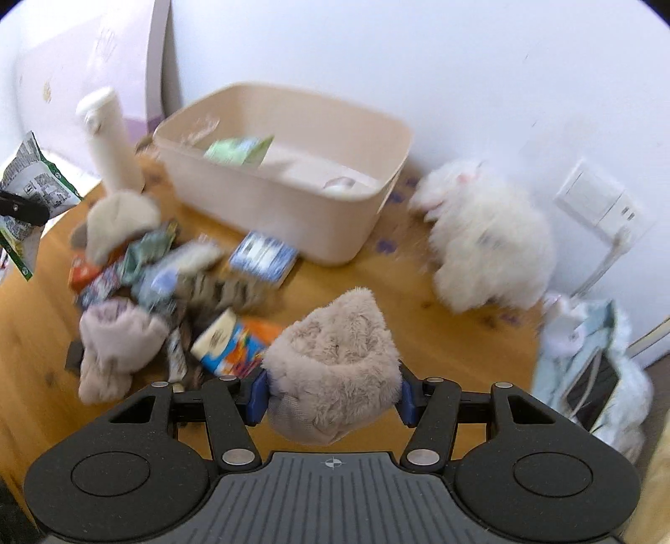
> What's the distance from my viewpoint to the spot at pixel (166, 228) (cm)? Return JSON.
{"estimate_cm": 32.2}
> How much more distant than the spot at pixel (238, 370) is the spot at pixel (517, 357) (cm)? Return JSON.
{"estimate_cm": 7.1}
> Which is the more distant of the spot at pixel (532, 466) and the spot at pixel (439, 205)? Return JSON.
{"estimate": "spot at pixel (439, 205)"}
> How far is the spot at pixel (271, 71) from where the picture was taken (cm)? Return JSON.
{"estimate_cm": 41.7}
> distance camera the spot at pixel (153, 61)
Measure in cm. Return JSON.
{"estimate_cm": 42.4}
